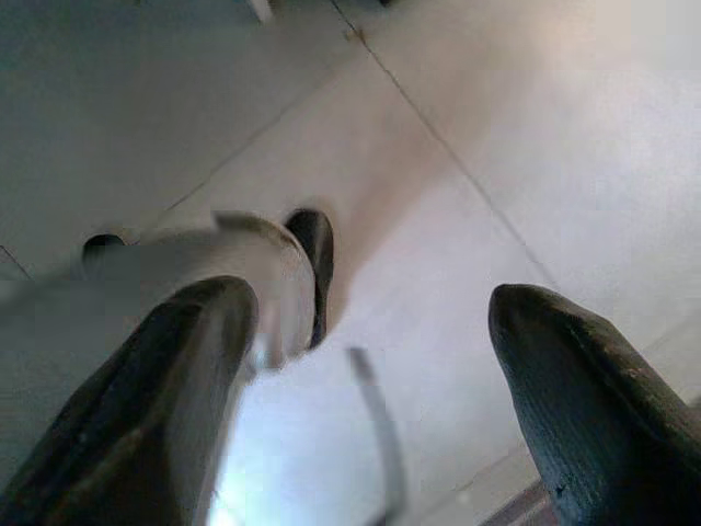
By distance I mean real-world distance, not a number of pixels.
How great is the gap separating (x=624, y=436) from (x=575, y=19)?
0.666 meters

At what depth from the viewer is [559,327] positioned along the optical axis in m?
0.073

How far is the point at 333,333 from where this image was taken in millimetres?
620

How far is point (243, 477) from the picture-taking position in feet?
2.191

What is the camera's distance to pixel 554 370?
0.075 meters

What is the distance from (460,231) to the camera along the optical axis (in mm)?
616

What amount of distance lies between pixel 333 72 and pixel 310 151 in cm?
10.8

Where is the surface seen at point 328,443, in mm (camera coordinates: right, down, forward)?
(-32, 272, 654)

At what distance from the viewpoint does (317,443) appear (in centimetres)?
65.5

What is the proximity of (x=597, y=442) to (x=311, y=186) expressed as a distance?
1.885ft

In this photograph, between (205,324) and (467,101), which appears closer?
(205,324)

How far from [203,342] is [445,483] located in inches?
26.67

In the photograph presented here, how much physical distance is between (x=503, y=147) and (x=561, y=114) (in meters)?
0.086

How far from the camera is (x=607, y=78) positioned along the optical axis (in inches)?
22.92

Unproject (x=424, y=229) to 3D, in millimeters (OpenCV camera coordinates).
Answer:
(104, -41, 618)

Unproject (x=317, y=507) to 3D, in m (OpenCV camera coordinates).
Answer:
(-0.049, 0.378, 0.673)

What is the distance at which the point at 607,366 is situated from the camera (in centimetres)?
6.6

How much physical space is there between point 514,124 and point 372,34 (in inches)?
8.63

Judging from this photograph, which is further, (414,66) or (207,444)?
(414,66)

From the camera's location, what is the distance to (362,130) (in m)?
0.606

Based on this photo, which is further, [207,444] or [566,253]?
[566,253]
